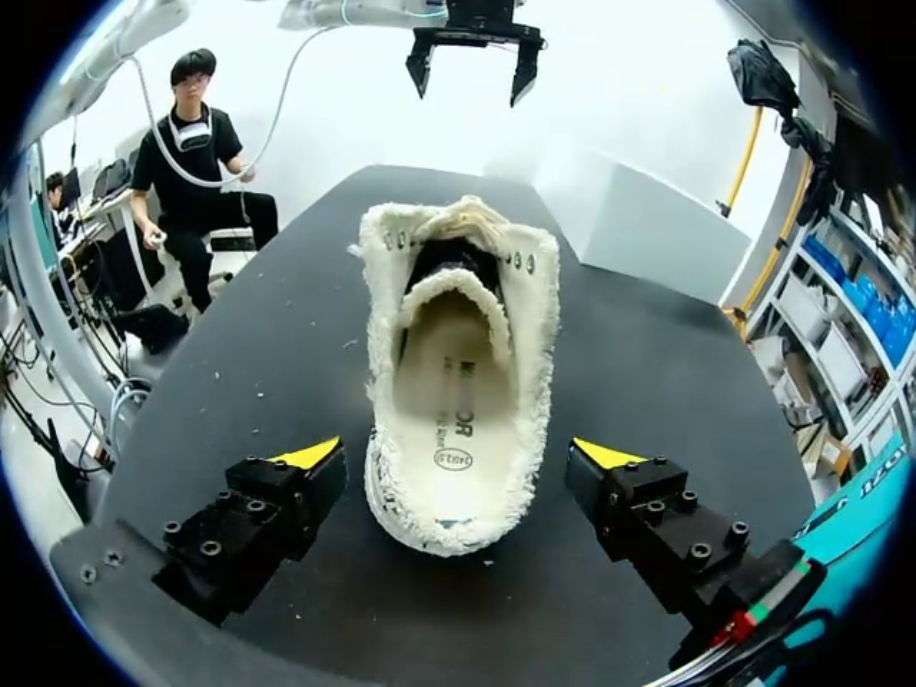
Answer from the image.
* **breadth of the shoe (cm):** 7.3
